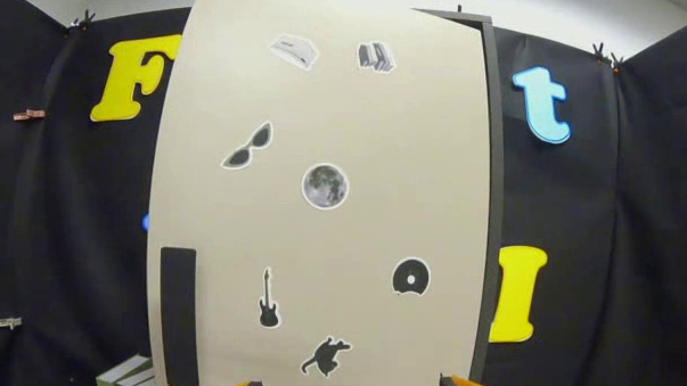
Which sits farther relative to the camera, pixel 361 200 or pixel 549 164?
pixel 549 164

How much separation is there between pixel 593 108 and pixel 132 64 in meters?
0.653

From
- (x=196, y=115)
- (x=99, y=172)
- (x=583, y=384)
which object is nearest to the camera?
(x=196, y=115)

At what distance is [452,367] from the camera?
15.9cm

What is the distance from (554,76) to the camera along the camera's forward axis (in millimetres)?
426

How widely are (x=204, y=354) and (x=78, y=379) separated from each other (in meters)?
0.601

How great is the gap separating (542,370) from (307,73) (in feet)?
1.521

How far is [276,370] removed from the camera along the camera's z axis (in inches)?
5.88

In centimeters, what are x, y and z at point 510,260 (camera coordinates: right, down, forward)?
(19.4, 8.5, 38.7)

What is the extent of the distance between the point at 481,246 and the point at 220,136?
13.6 centimetres

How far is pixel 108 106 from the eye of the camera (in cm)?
43.7

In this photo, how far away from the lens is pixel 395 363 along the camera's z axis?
156 mm

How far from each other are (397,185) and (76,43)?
0.615m

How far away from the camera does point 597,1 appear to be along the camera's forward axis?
53.2cm

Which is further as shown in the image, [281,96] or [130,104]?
[130,104]

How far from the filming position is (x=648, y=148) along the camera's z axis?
34.9 cm

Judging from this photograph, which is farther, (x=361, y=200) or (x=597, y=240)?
(x=597, y=240)

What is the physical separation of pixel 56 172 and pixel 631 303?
32.72 inches

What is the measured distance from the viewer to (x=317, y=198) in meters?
0.161

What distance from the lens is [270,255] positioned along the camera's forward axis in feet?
0.511

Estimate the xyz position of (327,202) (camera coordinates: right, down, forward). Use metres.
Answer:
(-0.007, 0.005, 0.162)

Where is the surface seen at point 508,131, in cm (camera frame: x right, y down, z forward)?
(19.9, -8.7, 40.9)

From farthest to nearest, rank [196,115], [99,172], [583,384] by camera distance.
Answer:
[99,172]
[583,384]
[196,115]
